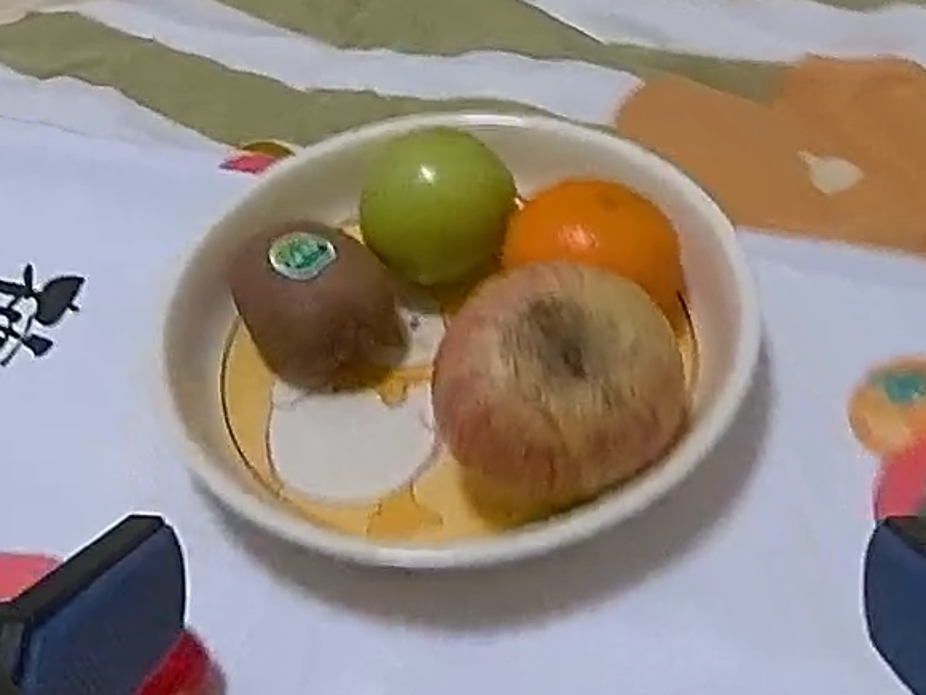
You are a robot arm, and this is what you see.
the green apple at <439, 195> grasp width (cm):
5.2
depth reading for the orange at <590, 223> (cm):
39.0
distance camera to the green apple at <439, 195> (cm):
40.7
